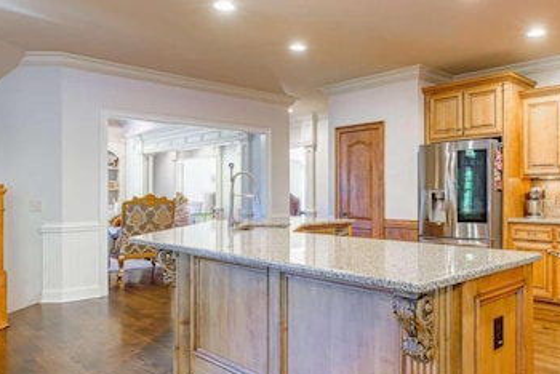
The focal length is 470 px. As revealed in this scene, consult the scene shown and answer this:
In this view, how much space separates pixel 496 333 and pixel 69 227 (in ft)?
15.7

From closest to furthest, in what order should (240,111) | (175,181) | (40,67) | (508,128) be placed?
(508,128) → (40,67) → (240,111) → (175,181)

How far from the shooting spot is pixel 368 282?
4.95 feet

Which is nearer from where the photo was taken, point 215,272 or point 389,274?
point 389,274

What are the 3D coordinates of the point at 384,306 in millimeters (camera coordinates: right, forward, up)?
(421, 1823, -474)

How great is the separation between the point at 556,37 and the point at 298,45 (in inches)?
95.5

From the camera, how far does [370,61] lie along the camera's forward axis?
515 cm

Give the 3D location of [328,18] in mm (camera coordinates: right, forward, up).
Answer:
(424, 3924, 1386)

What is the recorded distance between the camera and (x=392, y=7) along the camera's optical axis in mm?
3599

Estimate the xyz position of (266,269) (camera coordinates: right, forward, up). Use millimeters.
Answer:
(-54, 2419, -419)

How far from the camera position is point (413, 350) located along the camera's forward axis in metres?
1.55

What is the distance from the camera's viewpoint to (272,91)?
698 cm

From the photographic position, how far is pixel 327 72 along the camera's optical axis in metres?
5.72

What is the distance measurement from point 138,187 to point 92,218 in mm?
6211

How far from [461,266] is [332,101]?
5063mm

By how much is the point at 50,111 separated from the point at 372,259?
15.3 feet

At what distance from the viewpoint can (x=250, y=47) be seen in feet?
15.8

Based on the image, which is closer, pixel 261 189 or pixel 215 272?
pixel 215 272

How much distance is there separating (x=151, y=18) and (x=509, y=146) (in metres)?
3.55

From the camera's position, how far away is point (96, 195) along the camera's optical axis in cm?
564

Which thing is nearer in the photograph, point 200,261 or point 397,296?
point 397,296

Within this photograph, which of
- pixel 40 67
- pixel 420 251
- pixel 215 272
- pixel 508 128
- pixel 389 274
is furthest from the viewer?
pixel 40 67

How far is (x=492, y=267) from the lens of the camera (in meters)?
1.62
